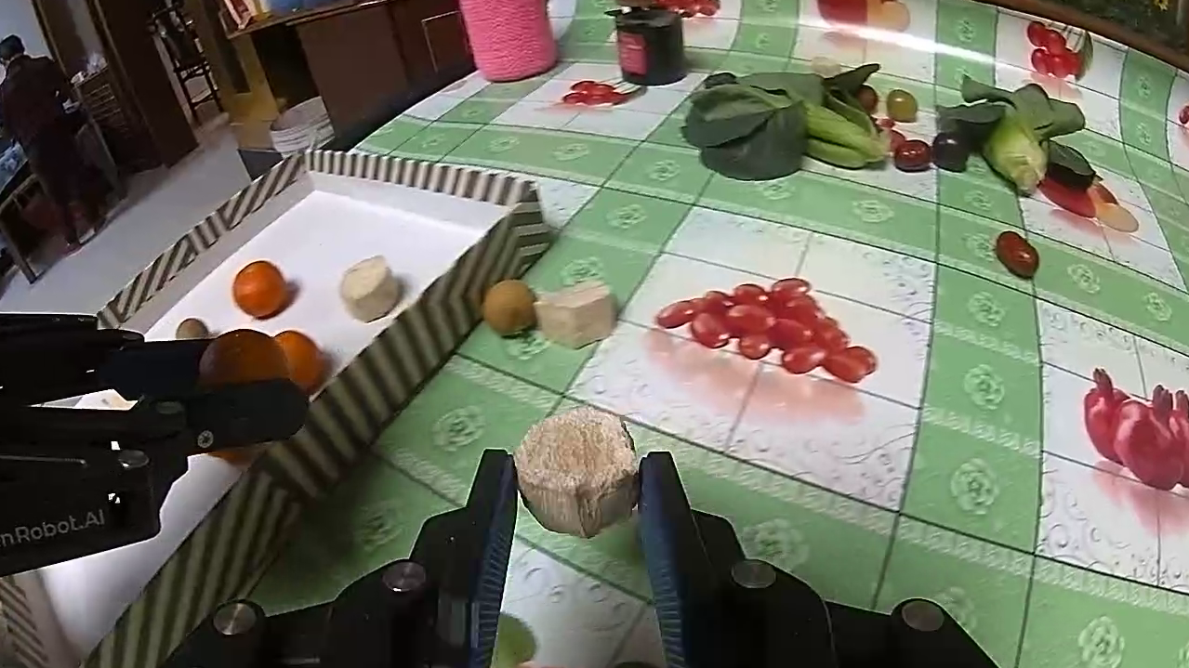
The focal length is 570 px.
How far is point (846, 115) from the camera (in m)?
0.32
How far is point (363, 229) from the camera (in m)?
0.34
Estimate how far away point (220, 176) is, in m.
2.50
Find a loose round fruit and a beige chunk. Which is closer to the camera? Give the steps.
Loose round fruit: pixel (510, 307), depth ≈ 24.2 cm
Beige chunk: pixel (576, 482), depth ≈ 11.0 cm
Comparison: 11.0 < 24.2
Closer to the camera: beige chunk
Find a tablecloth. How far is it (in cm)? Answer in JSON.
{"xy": [911, 257], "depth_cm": 24.9}
